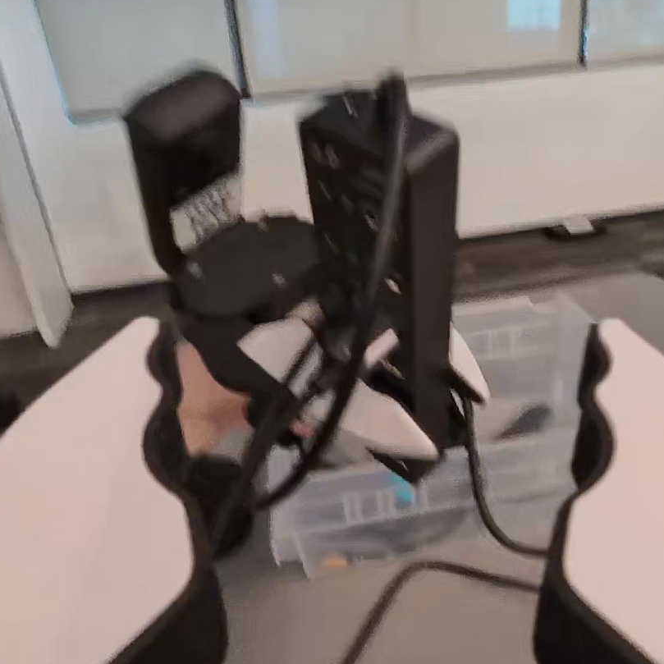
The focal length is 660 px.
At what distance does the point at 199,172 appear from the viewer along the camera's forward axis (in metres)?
0.279

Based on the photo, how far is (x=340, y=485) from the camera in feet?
1.412

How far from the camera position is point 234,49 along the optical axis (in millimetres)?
2790

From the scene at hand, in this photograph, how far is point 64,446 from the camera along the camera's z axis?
0.095m

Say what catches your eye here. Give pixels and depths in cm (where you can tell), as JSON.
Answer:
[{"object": "clear plastic box", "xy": [367, 509]}, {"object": "hub", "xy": [409, 244], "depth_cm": 19.3}, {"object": "loose cable", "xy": [367, 637]}]

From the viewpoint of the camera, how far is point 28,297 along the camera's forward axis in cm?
279.5

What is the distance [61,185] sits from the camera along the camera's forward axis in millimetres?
2841

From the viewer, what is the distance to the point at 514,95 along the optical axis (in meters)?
2.973

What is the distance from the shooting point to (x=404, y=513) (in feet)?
1.487

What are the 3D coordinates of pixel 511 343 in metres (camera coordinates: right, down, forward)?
(0.177, 0.013, 0.629)
